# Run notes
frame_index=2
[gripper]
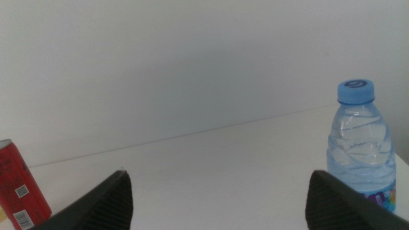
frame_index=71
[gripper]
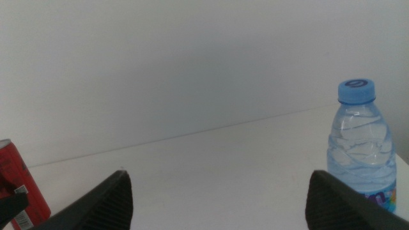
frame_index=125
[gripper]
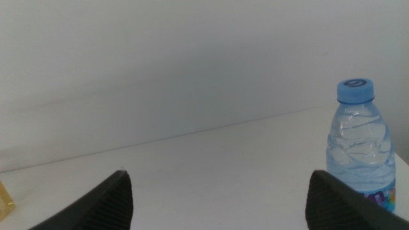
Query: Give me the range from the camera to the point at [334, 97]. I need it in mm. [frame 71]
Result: 598
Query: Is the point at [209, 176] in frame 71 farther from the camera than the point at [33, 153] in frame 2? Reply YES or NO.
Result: NO.
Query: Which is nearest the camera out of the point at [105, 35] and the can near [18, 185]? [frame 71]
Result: can near [18, 185]
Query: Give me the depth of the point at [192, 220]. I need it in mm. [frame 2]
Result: 389
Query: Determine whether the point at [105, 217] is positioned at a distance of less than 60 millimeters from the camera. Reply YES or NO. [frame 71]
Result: NO.
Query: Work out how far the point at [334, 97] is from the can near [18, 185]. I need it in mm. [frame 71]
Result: 584
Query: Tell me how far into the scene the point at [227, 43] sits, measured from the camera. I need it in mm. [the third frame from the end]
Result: 565
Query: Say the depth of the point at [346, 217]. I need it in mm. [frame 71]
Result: 90
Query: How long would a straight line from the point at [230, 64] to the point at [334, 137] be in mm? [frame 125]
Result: 323
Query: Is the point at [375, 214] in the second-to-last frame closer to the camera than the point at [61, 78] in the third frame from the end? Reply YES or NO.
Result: YES.
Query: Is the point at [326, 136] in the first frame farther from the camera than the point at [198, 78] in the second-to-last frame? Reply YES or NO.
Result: NO.
